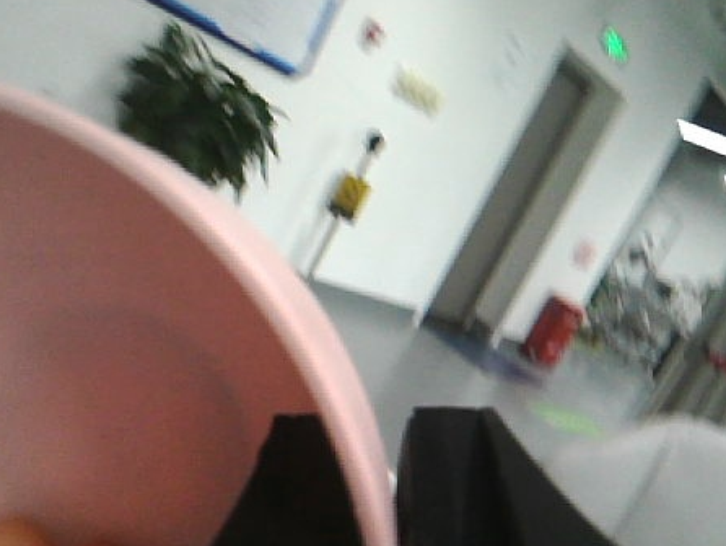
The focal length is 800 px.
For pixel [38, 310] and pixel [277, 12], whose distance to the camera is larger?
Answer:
pixel [277, 12]
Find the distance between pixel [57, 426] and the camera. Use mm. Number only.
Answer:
156
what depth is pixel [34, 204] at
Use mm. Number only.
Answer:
130
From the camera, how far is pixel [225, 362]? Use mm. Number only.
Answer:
139
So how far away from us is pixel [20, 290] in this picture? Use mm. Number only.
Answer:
147
